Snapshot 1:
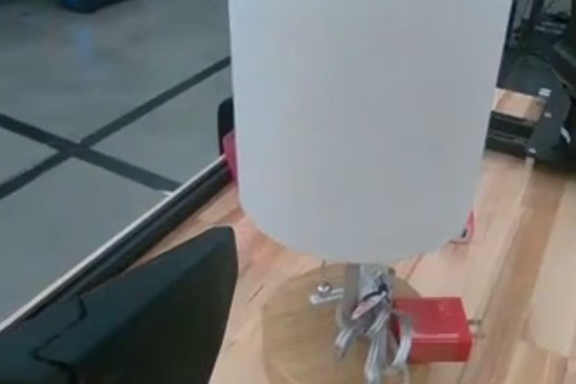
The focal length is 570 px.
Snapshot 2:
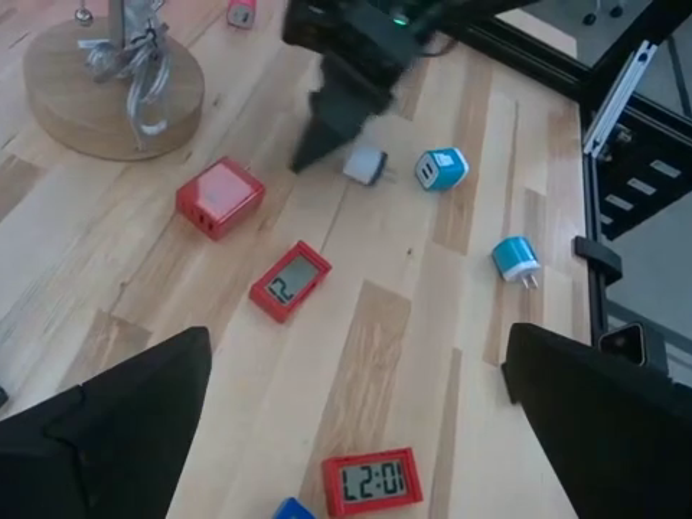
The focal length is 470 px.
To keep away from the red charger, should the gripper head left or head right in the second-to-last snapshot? left
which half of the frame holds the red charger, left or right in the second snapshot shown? left
